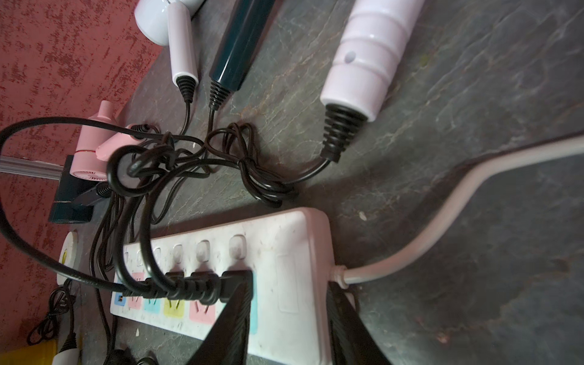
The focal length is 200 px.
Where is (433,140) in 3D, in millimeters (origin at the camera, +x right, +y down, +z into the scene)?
(82, -20, 116)

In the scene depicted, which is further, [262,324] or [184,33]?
[184,33]

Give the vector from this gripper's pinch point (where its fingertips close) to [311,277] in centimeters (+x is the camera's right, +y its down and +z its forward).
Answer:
(1.2, -0.2, 1.4)

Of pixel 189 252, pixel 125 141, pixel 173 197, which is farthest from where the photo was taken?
pixel 125 141

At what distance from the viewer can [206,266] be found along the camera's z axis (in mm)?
162

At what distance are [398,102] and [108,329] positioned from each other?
0.468 metres

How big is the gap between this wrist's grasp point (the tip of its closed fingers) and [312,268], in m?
0.020

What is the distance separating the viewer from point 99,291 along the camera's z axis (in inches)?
14.48

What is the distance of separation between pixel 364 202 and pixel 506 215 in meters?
0.063

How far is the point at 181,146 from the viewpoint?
29.4 cm

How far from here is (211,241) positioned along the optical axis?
0.166 m

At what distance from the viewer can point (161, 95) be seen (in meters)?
0.378

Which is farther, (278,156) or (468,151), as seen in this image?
(278,156)

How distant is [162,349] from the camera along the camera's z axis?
228mm

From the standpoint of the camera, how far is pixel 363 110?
101mm

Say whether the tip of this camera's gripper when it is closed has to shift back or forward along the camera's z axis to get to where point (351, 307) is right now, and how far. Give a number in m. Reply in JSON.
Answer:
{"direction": "back", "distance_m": 0.019}

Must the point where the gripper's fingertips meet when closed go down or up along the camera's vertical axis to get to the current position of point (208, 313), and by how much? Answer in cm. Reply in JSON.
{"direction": "down", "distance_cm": 4.3}

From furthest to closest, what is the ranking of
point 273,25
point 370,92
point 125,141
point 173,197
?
point 125,141 → point 173,197 → point 273,25 → point 370,92

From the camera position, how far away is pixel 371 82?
0.098 meters

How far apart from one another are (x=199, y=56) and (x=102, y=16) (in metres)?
0.243

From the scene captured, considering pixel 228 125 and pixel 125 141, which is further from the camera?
pixel 125 141

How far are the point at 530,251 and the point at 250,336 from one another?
14.7 cm

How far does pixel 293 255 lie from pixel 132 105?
1.791ft

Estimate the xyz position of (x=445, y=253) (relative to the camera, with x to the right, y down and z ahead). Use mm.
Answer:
(79, 35, 103)

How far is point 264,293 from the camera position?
0.125 meters

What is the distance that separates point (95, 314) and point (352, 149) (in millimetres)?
509

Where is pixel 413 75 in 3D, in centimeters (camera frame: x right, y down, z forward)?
(7.9, -6.1, 12.8)
